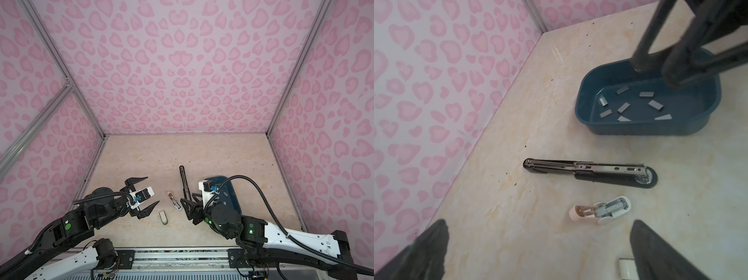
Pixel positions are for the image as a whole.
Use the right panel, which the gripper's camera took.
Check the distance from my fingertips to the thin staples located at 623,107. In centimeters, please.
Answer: About 40.0 cm.
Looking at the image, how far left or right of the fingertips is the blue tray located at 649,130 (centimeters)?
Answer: Right: 21.5 cm.
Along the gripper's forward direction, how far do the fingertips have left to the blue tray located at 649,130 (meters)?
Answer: About 0.242 m.
